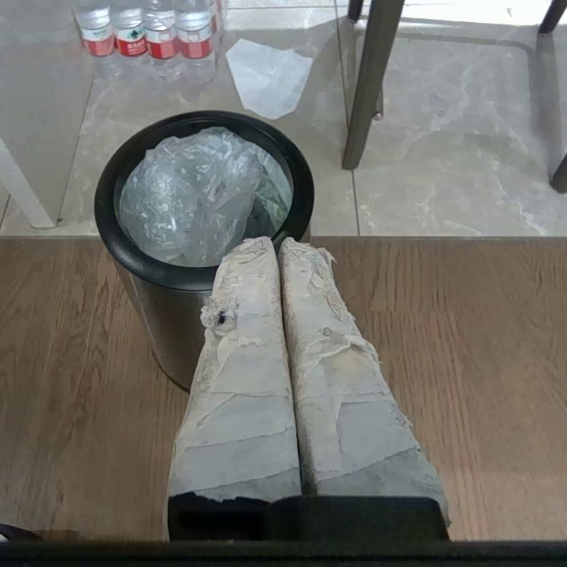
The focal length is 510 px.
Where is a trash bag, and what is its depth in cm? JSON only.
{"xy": [207, 194], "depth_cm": 48.7}
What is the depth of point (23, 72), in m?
0.753
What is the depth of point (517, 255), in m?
0.808
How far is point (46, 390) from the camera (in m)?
0.744
